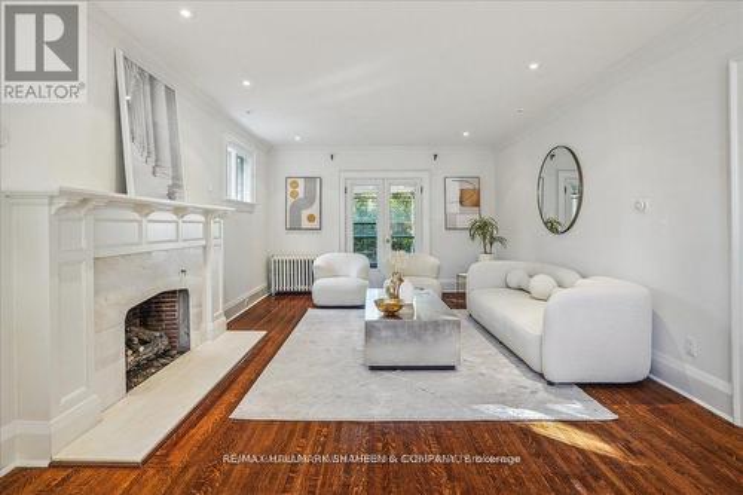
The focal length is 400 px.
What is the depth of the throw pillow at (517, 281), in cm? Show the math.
Opposite edges: (505, 280), (530, 280)
Real span: about 28.8 cm
Span in pixels = 530 - 505 = 25 px
Depth = focal length * real span / span in pixels = 400 * 28.8 / 25 = 460.8 cm
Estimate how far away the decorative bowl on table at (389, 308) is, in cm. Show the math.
Opposite edges: (374, 302), (403, 304)
Real span: about 25.3 cm
Span in pixels = sqrt((403 - 374)^2 + (304 - 302)^2) = 29 px
Depth = focal length * real span / span in pixels = 400 * 25.3 / 29 = 349.0 cm
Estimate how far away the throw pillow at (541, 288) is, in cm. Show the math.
Opposite edges: (528, 287), (558, 287)
Real span: about 30.7 cm
Span in pixels = 558 - 528 = 30 px
Depth = focal length * real span / span in pixels = 400 * 30.7 / 30 = 409.3 cm
